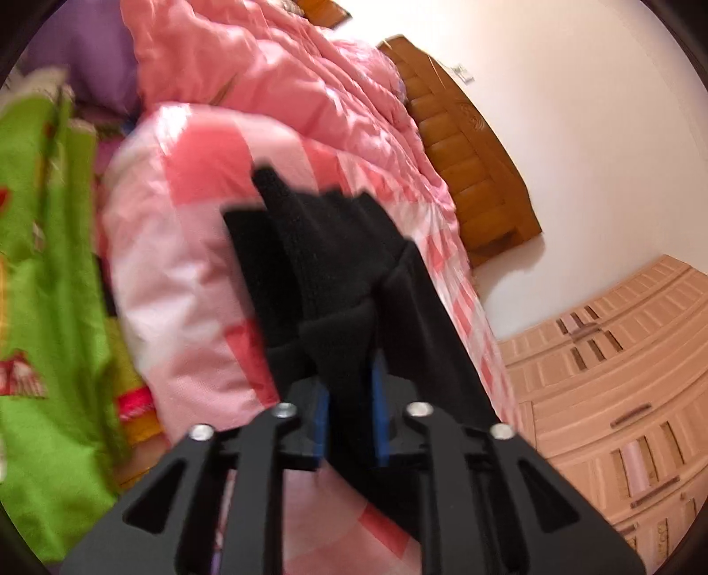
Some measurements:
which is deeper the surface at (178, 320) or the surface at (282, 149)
surface at (282, 149)

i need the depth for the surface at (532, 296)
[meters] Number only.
1.672

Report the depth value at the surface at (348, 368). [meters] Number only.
0.102

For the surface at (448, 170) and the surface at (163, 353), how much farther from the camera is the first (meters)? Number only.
1.437

